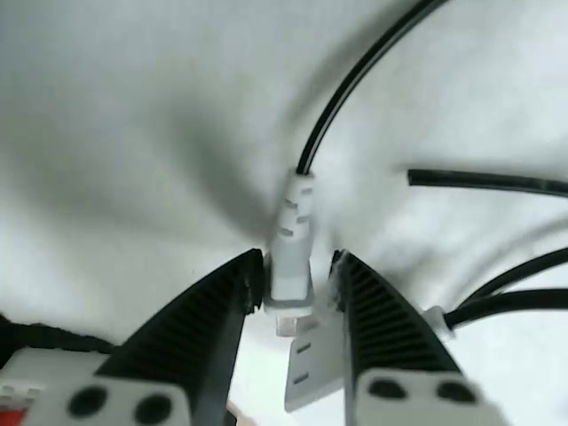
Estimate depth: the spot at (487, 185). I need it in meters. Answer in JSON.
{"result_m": 0.107}

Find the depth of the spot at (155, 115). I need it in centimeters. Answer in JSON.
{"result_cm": 10.7}

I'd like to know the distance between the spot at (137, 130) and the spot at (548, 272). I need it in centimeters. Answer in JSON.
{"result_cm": 12.8}

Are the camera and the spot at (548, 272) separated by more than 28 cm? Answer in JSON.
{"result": false}

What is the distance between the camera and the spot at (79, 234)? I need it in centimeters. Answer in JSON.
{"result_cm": 13.0}

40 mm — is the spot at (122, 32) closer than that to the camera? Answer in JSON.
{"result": false}

